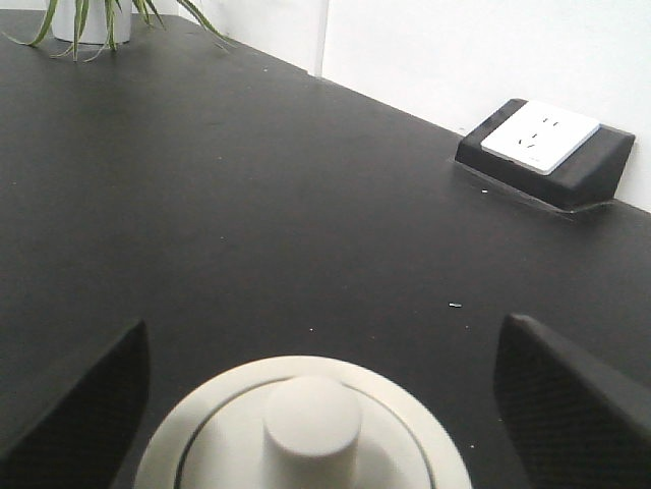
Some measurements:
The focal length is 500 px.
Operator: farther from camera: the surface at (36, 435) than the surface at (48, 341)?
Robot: Nope
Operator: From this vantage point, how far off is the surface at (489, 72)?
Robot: About 63.4 centimetres from the camera.
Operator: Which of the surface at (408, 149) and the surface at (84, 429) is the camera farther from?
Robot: The surface at (408, 149) is further away.
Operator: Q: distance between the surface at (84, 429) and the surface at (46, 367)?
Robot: About 20.4 centimetres apart.
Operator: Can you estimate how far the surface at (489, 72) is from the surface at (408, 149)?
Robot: I'd say 15.1 centimetres.
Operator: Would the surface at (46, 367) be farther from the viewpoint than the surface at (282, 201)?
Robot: Nope
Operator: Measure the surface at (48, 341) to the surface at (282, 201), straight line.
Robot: Best guess: 22.6 centimetres.
